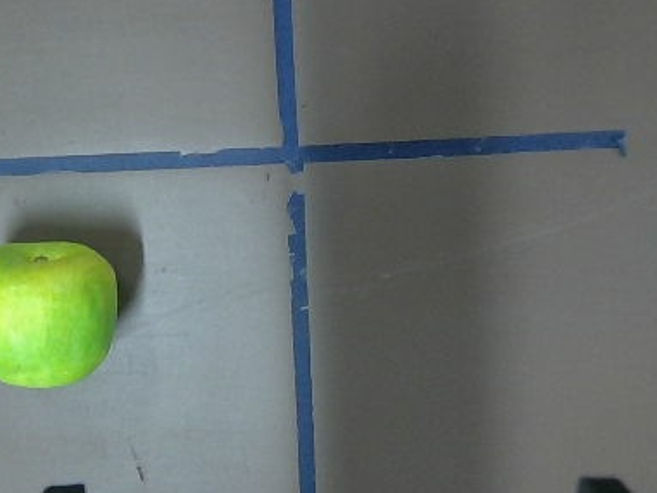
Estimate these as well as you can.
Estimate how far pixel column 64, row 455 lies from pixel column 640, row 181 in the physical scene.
about 0.376 m
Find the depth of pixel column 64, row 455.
about 0.487 m
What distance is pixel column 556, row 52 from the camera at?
about 0.442 m
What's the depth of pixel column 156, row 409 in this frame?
about 0.483 m
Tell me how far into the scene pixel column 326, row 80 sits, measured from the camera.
about 0.439 m
